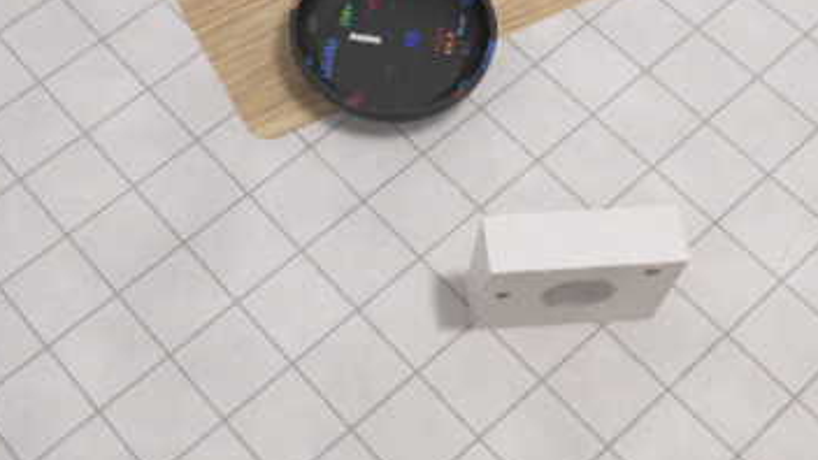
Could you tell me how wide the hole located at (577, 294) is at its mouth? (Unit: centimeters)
approximately 3.6 cm
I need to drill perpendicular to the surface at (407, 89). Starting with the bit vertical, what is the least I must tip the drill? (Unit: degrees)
approximately 0 deg
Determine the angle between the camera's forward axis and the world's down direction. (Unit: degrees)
approximately 25 deg
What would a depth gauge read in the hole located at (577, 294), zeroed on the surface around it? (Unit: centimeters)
approximately 1.1 cm
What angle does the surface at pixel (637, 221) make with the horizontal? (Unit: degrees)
approximately 0 deg
